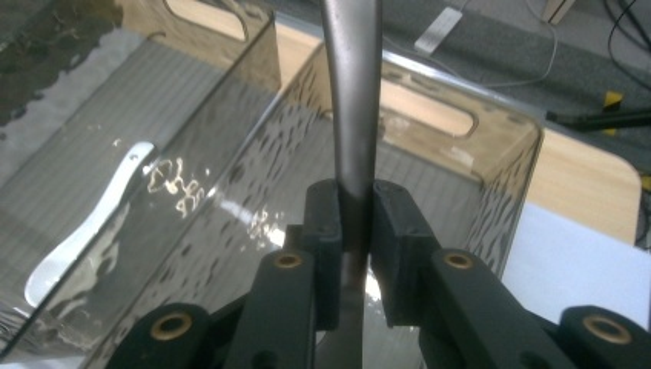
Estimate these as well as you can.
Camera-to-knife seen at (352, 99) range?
86 mm.
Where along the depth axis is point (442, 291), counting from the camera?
62 mm.
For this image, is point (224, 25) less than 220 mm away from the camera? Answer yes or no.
No.
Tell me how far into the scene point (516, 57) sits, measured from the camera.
1268 mm.
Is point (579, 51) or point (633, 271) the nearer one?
Point (633, 271).
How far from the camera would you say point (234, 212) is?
217 mm.
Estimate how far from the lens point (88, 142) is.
282 mm.
